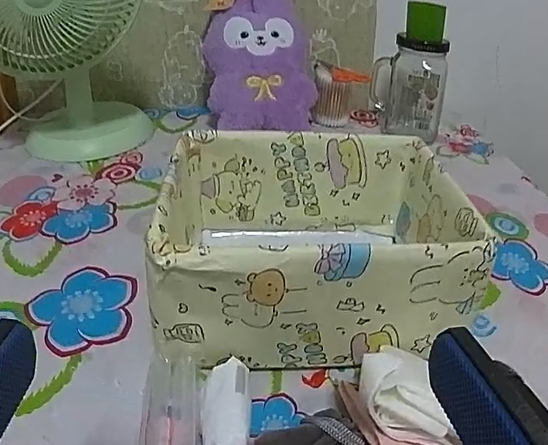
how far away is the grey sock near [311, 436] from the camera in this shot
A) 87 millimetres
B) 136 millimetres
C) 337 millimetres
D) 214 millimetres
D
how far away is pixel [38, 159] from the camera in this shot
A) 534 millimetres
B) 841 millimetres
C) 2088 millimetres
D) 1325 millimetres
A
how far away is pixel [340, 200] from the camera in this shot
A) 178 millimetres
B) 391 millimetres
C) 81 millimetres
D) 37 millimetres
B
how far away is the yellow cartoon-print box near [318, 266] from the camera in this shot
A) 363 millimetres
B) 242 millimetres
B
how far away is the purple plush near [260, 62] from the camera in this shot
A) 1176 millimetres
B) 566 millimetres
B
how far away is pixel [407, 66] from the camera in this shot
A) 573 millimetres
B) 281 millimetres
A
